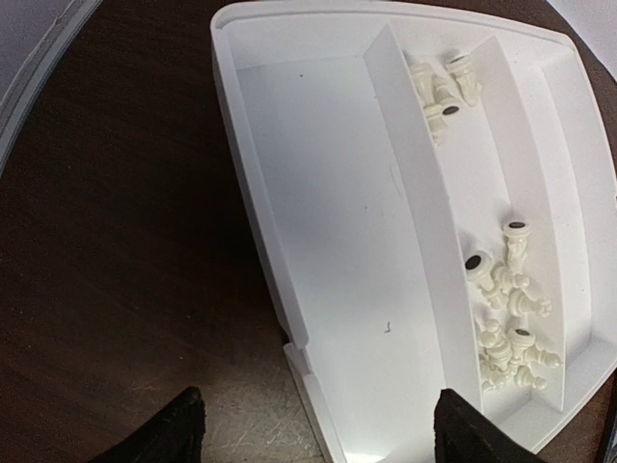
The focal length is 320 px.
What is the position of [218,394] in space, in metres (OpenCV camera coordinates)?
(-0.048, 0.074, 0.140)

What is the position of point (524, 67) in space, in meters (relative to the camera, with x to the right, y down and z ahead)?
(0.165, -0.138, 0.197)

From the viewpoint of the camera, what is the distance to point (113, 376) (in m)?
0.126

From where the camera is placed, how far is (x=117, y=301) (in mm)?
128

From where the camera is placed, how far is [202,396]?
138 mm

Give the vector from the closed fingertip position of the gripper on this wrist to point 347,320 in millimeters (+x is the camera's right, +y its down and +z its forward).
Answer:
(14, -14, 61)

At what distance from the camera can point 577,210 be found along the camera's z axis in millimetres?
211

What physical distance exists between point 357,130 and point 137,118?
10.9 cm

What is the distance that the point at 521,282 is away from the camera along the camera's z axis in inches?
6.39

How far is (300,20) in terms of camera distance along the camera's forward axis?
0.116m

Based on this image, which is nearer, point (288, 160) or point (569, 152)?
point (288, 160)

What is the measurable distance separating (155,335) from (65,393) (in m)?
0.065

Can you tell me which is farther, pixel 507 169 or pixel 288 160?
pixel 507 169

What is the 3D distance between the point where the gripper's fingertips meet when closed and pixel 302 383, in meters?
0.023

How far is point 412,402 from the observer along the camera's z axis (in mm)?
164

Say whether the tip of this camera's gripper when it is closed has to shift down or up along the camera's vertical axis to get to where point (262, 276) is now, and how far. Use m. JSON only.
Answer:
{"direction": "up", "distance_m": 0.037}

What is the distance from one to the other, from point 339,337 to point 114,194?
127mm

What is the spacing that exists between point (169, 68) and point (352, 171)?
0.349 feet

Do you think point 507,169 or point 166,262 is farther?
point 507,169

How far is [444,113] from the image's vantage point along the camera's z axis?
0.545ft

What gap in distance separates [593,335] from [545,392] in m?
0.104

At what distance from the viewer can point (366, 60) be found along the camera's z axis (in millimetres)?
154

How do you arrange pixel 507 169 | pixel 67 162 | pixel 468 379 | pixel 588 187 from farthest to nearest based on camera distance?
pixel 588 187 → pixel 507 169 → pixel 468 379 → pixel 67 162

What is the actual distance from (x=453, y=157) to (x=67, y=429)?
26.2cm

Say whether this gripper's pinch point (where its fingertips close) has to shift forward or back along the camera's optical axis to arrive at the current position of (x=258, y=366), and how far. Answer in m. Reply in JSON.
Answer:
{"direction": "forward", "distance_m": 0.053}

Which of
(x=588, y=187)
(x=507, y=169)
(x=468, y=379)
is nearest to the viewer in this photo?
(x=468, y=379)

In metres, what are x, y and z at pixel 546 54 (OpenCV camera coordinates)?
(0.180, -0.147, 0.183)
